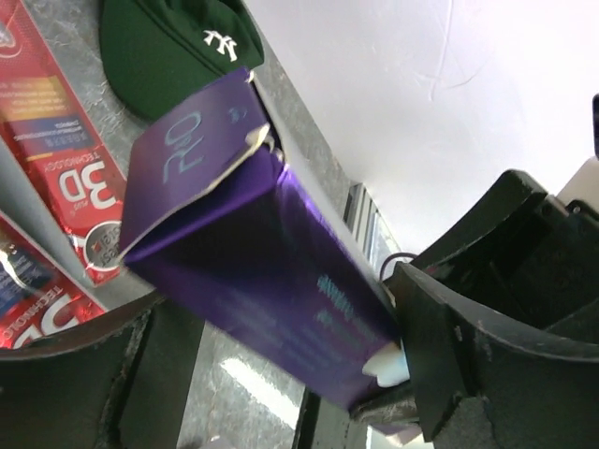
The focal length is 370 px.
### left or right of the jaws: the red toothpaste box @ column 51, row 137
Left

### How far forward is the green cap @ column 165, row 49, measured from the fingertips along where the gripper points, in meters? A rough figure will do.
0.23 m

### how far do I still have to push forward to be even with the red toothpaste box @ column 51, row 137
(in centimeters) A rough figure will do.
9 cm

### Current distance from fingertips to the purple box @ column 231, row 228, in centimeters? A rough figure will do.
8 cm

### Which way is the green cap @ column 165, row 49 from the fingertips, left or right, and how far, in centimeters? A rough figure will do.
Left 12 cm

